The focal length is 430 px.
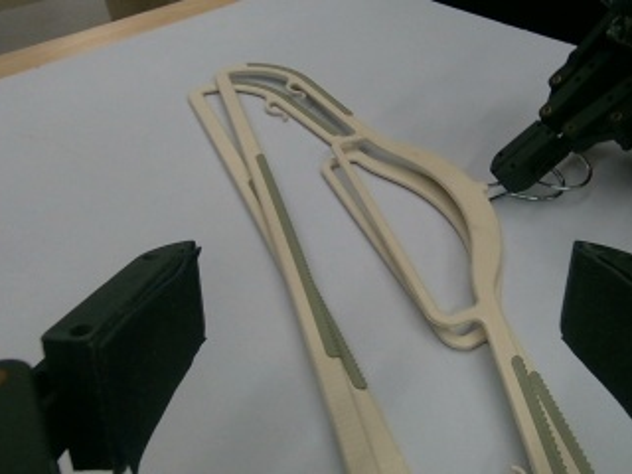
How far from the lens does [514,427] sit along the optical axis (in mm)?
175

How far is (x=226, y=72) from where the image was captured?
367 millimetres

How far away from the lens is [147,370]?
0.075m

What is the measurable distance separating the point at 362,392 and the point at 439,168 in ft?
0.520

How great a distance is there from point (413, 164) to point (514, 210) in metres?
0.071

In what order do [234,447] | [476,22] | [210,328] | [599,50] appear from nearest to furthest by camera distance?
[234,447] → [210,328] → [599,50] → [476,22]

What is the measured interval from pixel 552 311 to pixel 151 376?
204 mm

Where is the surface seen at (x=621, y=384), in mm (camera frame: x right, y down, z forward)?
(56, 27, 75)

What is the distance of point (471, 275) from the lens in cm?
22.5

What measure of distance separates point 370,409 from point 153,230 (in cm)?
15.7

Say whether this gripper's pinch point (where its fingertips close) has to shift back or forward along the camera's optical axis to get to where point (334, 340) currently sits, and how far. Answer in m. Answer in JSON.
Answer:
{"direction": "forward", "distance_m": 0.086}

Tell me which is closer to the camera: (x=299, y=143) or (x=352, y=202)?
(x=352, y=202)

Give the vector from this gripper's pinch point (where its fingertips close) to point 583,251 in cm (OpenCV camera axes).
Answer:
(3.9, -0.5, -2.9)

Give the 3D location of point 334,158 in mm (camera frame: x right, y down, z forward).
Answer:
(13, -54, 296)

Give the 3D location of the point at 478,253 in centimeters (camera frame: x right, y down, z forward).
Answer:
(9.0, 0.9, 23.2)

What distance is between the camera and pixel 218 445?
0.172 m

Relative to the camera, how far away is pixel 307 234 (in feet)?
0.822

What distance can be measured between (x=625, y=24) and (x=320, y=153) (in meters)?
0.193

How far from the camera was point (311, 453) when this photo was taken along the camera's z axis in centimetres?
16.9

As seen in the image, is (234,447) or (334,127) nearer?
(234,447)

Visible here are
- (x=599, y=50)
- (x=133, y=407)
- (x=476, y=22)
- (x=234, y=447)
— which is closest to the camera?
(x=133, y=407)

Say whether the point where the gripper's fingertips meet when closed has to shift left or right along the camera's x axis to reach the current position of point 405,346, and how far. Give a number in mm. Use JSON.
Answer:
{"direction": "right", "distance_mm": 27}

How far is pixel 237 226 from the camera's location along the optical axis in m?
0.254

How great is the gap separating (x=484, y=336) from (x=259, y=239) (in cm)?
13.0

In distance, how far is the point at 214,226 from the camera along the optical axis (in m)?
0.254

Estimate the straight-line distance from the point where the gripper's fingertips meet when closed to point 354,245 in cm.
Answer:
13.1

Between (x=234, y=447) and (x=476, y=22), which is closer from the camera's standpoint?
(x=234, y=447)
